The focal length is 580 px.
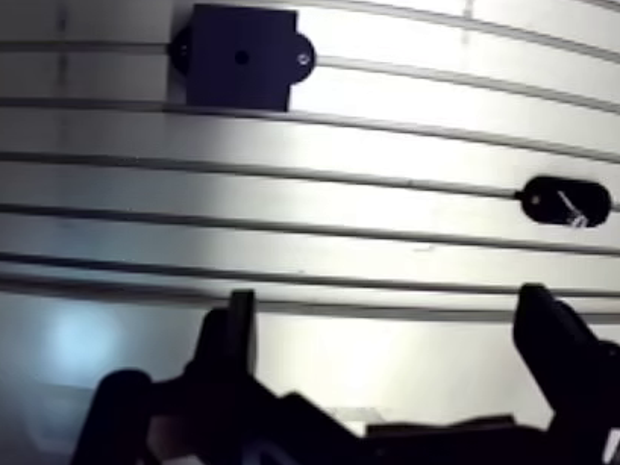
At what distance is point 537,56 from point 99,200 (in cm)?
41.7

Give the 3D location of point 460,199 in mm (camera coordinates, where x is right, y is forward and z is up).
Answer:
(139, 528, 31)

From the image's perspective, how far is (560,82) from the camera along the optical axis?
496 millimetres

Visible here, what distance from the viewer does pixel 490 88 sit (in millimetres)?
497

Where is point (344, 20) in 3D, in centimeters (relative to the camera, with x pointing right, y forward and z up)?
(3.0, 46.2, 17.6)

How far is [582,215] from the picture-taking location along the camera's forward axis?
1.616 ft

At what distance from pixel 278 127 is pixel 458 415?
1.205ft

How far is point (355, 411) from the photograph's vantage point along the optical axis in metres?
0.592

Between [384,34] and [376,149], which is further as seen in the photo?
[376,149]

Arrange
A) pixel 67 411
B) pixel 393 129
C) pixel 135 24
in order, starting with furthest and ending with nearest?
pixel 67 411 → pixel 393 129 → pixel 135 24

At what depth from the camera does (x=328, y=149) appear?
19.69 inches

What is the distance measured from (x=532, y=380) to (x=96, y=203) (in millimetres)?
488

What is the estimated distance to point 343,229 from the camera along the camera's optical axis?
0.530m

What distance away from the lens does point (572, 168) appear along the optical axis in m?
0.529

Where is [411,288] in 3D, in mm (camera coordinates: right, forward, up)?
(98, 557, -54)

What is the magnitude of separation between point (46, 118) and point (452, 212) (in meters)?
0.377

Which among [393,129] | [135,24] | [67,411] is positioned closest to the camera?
[135,24]

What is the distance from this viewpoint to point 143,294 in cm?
52.8

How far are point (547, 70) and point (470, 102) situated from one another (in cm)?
8.4

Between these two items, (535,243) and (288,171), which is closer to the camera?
(288,171)

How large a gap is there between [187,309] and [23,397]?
214 mm

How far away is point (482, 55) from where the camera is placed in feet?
1.582

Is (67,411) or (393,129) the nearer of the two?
(393,129)
